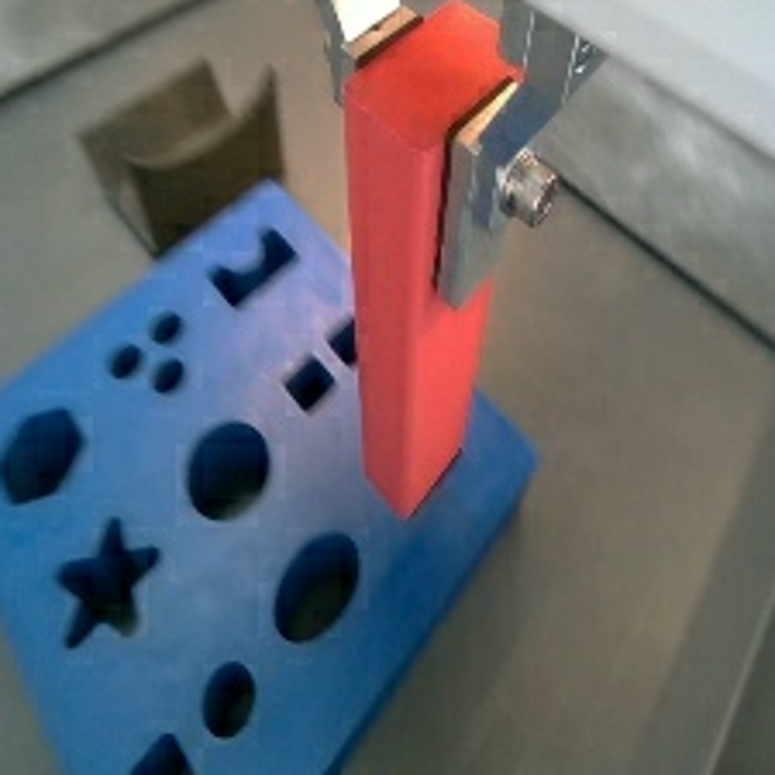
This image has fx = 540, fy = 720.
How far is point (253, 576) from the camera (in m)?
0.252
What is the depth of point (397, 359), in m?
0.164
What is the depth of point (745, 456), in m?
0.350
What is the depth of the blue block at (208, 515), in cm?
25.9
